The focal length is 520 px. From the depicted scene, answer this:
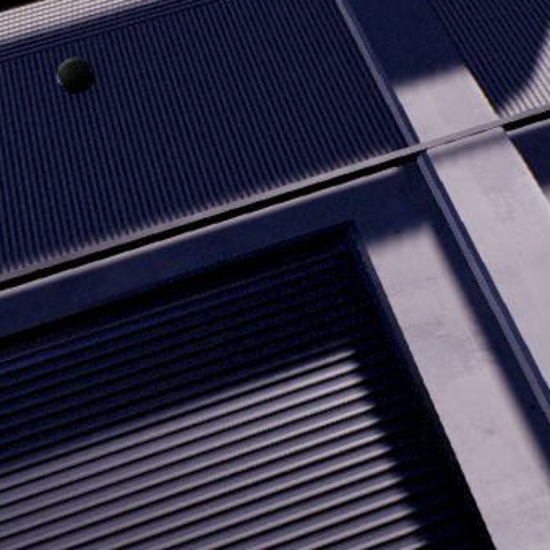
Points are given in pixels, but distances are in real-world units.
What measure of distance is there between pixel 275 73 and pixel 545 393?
14.7ft

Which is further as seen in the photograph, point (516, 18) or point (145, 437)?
point (516, 18)

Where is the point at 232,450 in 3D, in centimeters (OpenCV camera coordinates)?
(-44, 170, 538)

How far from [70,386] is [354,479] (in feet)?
9.87

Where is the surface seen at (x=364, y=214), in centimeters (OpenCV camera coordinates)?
(96, -69, 572)

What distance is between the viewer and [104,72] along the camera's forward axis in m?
6.20

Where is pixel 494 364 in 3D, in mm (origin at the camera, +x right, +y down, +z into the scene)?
(2104, 826, 5331)

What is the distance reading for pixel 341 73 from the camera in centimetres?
620

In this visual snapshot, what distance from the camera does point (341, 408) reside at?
5.49 meters

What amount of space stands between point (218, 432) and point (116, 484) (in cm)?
110

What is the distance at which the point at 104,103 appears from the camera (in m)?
6.08

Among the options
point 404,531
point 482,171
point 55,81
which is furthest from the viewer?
point 55,81

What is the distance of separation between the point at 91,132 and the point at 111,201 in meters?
0.98

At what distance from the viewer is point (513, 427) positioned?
5.18 metres

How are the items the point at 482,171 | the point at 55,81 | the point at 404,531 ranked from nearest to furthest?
the point at 404,531, the point at 482,171, the point at 55,81

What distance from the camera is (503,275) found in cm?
534

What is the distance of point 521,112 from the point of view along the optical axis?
5772mm

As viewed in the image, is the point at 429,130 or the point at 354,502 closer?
the point at 354,502

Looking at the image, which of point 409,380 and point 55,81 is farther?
point 55,81

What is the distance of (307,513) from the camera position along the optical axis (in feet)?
17.2

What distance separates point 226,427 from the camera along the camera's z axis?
543cm

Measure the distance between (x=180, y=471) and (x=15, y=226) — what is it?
3.18 meters

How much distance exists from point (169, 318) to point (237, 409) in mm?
1193
